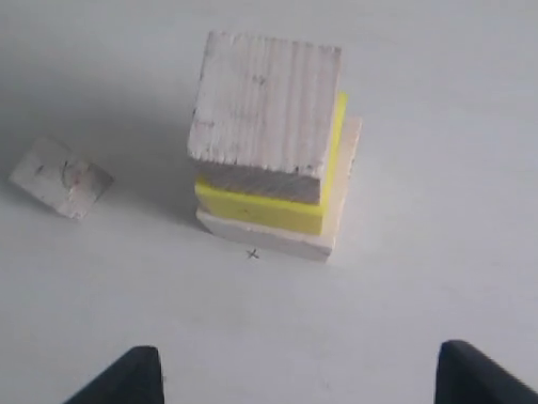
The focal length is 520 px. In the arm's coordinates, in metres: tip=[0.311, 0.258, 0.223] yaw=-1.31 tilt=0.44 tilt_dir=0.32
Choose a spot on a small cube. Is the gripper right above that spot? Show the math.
Small cube: at (51, 173)
Going straight down, the gripper lands at: (297, 313)
Error right in the picture ≈ -0.163 m
Error up in the picture ≈ 0.090 m
Picture right, in the arm's axes = (cos(yaw), sin(yaw)) = (cos(-1.31), sin(-1.31)) = (0.258, -0.966)
Picture up, in the arm's axes = (-sin(yaw), cos(yaw)) = (0.966, 0.258)
Move = error right × picture right + error up × picture up = -0.163 × (0.258, -0.966) + 0.090 × (0.966, 0.258) = (0.045, 0.181) m
Goal = tip + move = (0.311, 0.258) + (0.045, 0.181) = (0.356, 0.439) m
Distance to move = √(0.045² + 0.181²) = 0.187 m
Lined up (within 0.02 m)? 0.187 ≥ 0.02, so no
